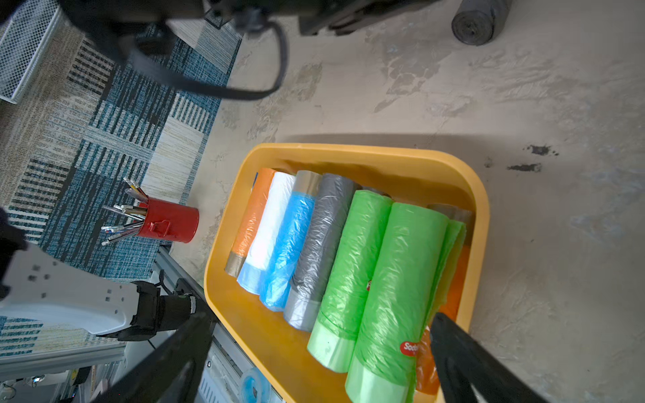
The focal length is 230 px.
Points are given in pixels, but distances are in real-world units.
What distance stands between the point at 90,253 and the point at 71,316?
17.66 inches

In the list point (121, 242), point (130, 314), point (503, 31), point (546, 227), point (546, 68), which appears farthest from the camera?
point (121, 242)

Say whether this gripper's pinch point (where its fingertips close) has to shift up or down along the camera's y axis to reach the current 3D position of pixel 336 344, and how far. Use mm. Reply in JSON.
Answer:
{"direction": "down", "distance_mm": 64}

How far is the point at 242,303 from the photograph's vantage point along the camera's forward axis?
1.154ft

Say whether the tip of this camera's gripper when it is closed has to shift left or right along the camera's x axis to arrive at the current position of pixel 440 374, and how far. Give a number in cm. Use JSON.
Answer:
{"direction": "right", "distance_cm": 4.7}

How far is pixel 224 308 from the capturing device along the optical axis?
0.334m

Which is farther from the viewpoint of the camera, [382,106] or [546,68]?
[382,106]

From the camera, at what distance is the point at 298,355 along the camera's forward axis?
0.263 meters

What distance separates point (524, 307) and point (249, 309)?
321 millimetres

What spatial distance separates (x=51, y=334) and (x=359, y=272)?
0.890m

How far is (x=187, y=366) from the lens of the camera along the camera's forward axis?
82mm

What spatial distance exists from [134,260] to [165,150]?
328 millimetres

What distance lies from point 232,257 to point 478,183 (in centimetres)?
29.1

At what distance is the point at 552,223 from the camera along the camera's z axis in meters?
0.191

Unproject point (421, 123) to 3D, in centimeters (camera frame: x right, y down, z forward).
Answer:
(13.1, -9.2, 28.7)

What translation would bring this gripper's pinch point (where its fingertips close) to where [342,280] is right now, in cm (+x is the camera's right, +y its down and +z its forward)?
(2.1, 1.8, 11.0)

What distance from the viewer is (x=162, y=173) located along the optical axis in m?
0.704

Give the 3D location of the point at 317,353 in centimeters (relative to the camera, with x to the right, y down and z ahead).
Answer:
(-0.1, 12.5, 19.8)

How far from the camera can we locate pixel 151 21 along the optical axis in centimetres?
9.8

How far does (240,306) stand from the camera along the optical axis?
1.118 ft

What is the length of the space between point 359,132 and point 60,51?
2.342 feet

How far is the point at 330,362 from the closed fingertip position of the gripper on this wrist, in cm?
12.3

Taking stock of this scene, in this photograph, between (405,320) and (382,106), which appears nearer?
(405,320)

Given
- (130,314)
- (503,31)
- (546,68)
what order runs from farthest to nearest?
(130,314) > (503,31) > (546,68)

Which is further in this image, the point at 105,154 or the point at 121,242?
the point at 121,242

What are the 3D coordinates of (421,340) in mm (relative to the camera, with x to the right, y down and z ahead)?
(78, 99, 170)

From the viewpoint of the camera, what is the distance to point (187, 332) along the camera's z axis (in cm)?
8.2
